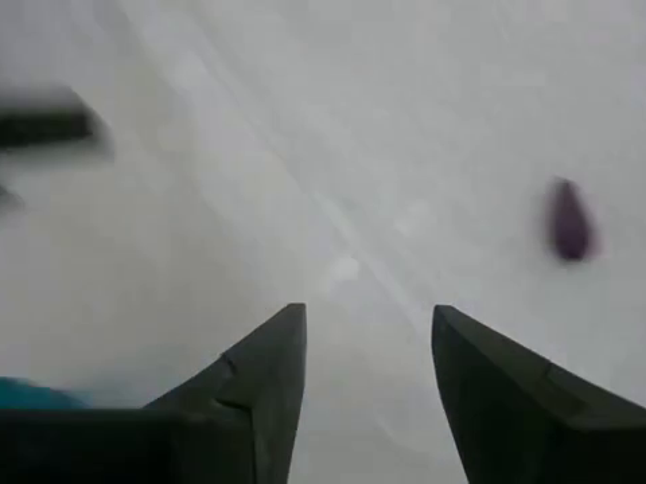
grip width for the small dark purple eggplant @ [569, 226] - 1.2 in.
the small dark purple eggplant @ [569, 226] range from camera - 12.4 in.
